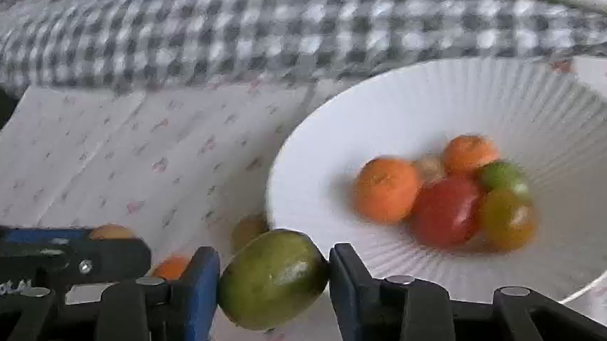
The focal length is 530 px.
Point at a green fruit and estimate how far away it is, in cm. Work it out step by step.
Pixel: (274, 279)
Endpoints: (225, 314), (316, 247)
Apparent size = √((316 − 225)² + (314 − 247)²) = 113 px
Physical size ≈ 2.9 cm
Depth = focal length × physical size ÷ apparent size = 530 × 2.9 ÷ 113 = 13.6 cm
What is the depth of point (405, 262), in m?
0.260
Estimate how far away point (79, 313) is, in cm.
8.6
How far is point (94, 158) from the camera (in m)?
0.462
